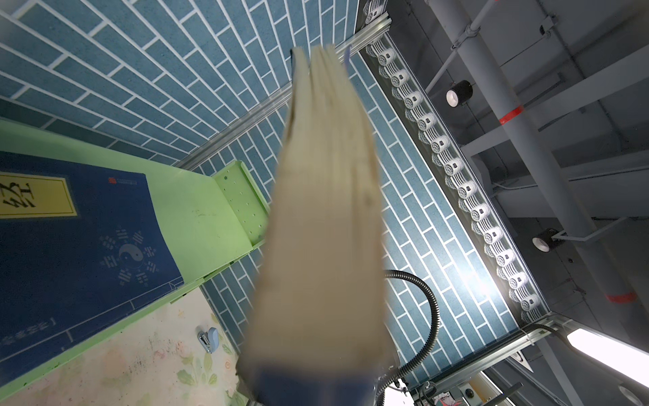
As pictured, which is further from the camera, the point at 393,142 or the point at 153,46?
the point at 393,142

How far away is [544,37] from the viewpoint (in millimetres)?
2058

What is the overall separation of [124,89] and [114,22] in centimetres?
12.7

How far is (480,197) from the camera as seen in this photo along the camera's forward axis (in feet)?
2.344

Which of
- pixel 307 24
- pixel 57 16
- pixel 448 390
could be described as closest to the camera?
pixel 57 16

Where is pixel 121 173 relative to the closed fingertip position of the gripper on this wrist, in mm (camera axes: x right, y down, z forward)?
(-207, -100, 150)

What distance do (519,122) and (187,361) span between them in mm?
2598

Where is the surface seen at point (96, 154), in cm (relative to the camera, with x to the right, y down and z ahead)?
(-26.8, -7.8, 27.8)

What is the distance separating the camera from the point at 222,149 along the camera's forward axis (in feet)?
2.593

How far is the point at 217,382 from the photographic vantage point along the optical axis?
2.034 ft

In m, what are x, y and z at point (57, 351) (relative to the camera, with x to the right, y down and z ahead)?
(-0.175, 0.081, 0.153)

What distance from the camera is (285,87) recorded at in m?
0.743

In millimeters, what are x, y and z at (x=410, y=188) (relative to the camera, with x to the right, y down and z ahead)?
(308, -98, 737)

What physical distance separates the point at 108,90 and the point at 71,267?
431 mm

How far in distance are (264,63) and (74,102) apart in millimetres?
408

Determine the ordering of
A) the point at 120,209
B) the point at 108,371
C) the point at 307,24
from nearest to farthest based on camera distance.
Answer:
the point at 120,209 → the point at 108,371 → the point at 307,24

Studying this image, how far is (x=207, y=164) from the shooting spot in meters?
0.796

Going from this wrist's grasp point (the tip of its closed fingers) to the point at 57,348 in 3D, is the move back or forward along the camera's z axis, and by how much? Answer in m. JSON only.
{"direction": "forward", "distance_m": 0.058}

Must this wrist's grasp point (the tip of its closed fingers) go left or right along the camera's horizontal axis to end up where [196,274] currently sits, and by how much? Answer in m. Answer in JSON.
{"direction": "left", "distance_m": 0.172}

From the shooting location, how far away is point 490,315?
738mm

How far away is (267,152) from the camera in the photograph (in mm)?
779

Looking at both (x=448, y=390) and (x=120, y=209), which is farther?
(x=448, y=390)

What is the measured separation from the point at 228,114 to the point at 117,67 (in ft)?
1.017

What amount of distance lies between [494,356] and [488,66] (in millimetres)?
2101

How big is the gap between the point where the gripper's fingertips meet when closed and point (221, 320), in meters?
0.839

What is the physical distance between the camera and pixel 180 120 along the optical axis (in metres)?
0.617

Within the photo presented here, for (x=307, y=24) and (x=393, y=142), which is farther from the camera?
(x=393, y=142)
